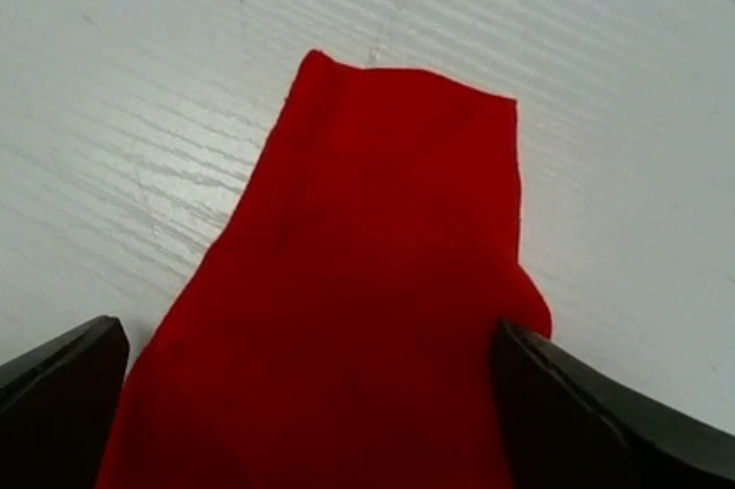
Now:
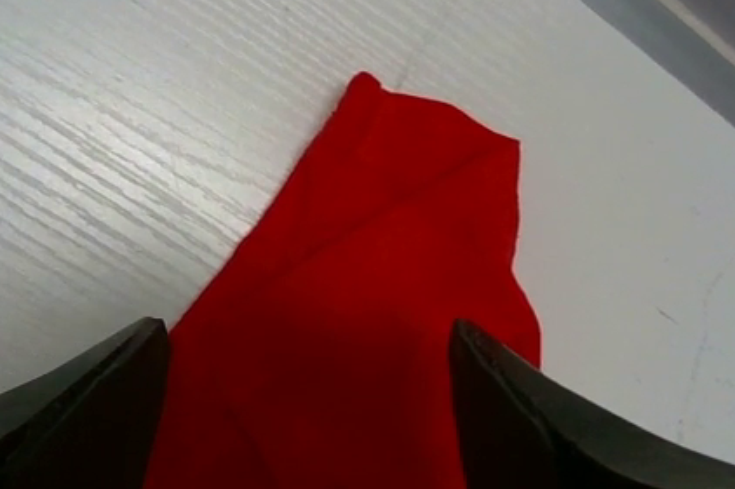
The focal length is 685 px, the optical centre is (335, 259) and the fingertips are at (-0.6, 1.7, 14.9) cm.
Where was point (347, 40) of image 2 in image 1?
[308, 20]
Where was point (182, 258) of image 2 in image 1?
[154, 270]
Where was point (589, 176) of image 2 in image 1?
[615, 128]
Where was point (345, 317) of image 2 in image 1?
[328, 316]
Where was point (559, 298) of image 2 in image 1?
[600, 275]
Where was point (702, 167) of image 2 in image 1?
out of view
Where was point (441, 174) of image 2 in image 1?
[423, 148]
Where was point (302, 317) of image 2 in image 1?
[281, 319]
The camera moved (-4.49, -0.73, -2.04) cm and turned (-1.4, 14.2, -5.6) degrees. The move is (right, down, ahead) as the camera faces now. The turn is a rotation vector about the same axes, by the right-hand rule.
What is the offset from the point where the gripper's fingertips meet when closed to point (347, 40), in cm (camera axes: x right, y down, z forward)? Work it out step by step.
In image 1: (308, 20)
Lens distortion: small
With the camera's turn undone = (308, 20) rotated by (1.4, -14.2, 5.6) degrees = (158, -19)
Shift in x = 158 - 347 = -189 px
Pixels from centre = 158 - 335 = -177 px
Depth = (focal length · move right - pixels from centre · move ahead) / shift = (685 · (-4.49) - (-177) · (-2.04)) / (-189) = (-3075.65 - 361.08) / (-189) = -3436.73 / (-189) = 18.2 cm
Right of the camera = (x - centre x) · depth / focal length = (347 - 335) · 18.2 / 685 = 0.3 cm
Down from the camera = (y - centre y) · depth / focal length = (40 - 259) · 18.2 / 685 = -5.8 cm
From the fingertips = (right, down, depth) - fingertips = (0.3, -5.8, 18.2) - (-0.6, 1.7, 14.9) = (0.9, -7.5, 3.3) cm
Is that point where the fingertips would close? no
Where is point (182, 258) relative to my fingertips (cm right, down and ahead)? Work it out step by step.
In image 1: (154, 270)
Lens distortion: small
With the camera's turn undone = (154, 270) rotated by (1.4, -14.2, 5.6) degrees = (-44, 225)
Shift in x = -44 - 182 = -226 px
Pixels from centre = -44 - 335 = -379 px
Depth = (focal length · move right - pixels from centre · move ahead) / shift = (685 · (-4.49) - (-379) · (-2.04)) / (-226) = (-3075.65 - 773.16) / (-226) = -3848.81 / (-226) = 17.0 cm
Right of the camera = (x - centre x) · depth / focal length = (182 - 335) · 17.0 / 685 = -3.8 cm
Down from the camera = (y - centre y) · depth / focal length = (258 - 259) · 17.0 / 685 = 0.0 cm
From the fingertips = (right, down, depth) - fingertips = (-3.8, 0.0, 17.0) - (-0.6, 1.7, 14.9) = (-3.2, -1.7, 2.1) cm
Is that point where the fingertips would close? no
